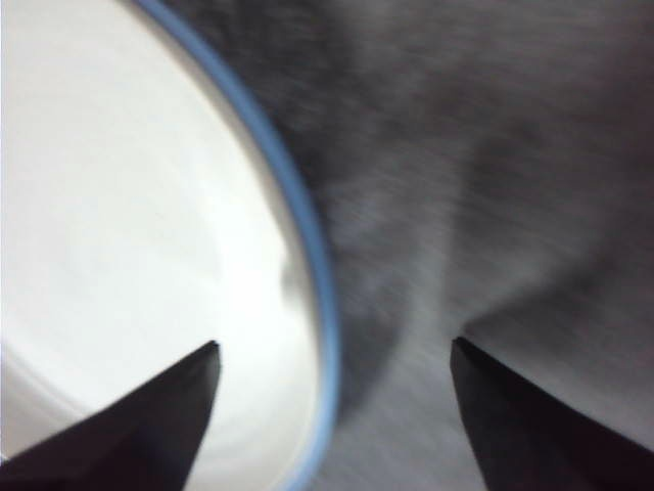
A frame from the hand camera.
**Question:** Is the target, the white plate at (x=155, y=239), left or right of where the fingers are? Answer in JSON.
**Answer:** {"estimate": "left"}

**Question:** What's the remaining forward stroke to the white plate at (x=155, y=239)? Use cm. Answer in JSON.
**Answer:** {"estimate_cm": 3.2}

